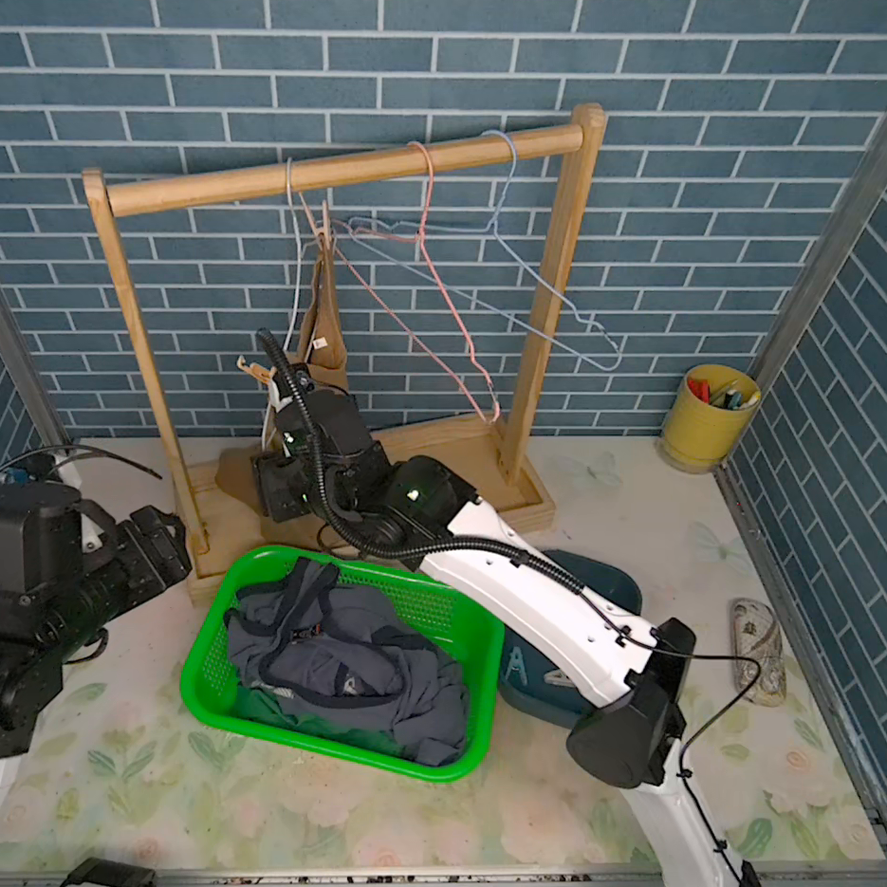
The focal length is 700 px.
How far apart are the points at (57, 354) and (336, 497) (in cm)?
76.4
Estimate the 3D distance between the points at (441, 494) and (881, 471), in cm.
68.8
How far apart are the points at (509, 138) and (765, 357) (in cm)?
63.1
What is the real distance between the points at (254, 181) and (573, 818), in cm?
79.7
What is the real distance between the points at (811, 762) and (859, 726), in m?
0.126
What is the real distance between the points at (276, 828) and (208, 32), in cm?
92.0
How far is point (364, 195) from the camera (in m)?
0.934
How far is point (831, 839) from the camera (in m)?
0.828
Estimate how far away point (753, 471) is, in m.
1.200
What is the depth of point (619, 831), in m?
0.831
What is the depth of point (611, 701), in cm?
52.3
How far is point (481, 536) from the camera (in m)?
0.547
